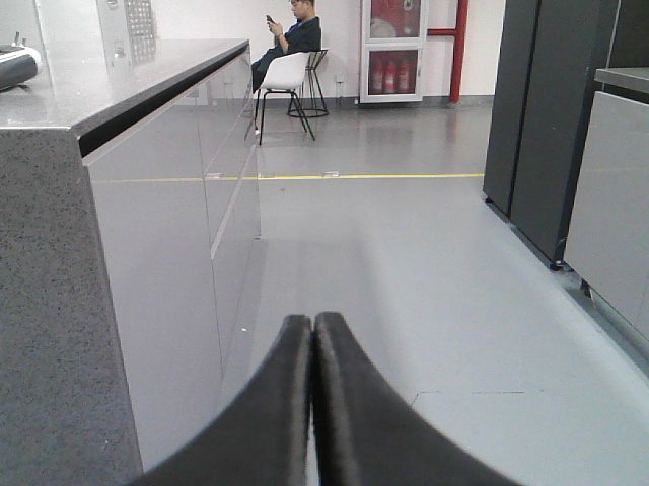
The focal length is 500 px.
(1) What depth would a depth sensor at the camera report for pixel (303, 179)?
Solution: Roughly 3.35 meters.
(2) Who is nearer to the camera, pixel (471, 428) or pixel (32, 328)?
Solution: Pixel (32, 328).
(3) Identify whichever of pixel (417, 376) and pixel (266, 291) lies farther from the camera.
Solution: Pixel (266, 291).
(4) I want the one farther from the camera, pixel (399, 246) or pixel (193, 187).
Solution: Pixel (399, 246).
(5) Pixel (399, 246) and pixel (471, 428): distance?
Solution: Roughly 1.12 meters.
